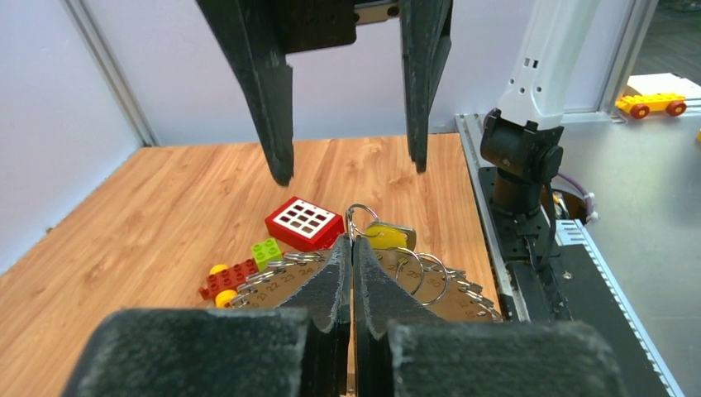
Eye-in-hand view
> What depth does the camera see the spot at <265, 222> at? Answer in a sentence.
The depth of the spot at <265, 222> is 515 mm.
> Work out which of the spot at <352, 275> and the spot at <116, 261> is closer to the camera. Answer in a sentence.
Of the spot at <352, 275> and the spot at <116, 261>, the lower depth value goes to the spot at <352, 275>.
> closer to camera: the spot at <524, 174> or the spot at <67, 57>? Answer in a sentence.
In the depth comparison of the spot at <524, 174> and the spot at <67, 57>, the closer one is the spot at <524, 174>.
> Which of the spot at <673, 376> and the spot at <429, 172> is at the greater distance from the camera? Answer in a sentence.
Seen from the camera, of the spot at <673, 376> and the spot at <429, 172> the further one is the spot at <429, 172>.
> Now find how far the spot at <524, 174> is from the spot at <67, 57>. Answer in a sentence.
The segment joining the spot at <67, 57> and the spot at <524, 174> has a length of 821 mm.
